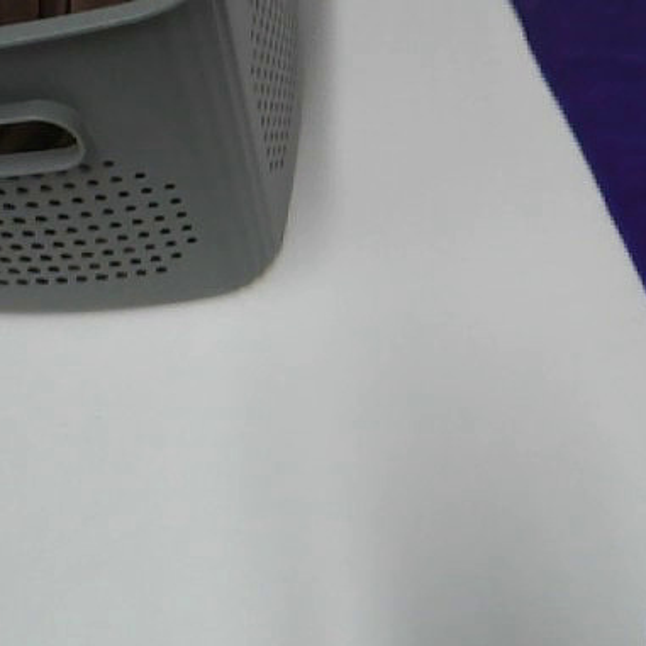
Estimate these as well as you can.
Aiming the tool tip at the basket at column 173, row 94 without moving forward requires 5.3 centimeters to the left and 5.7 centimeters up.
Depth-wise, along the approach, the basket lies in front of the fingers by 23.6 centimeters.
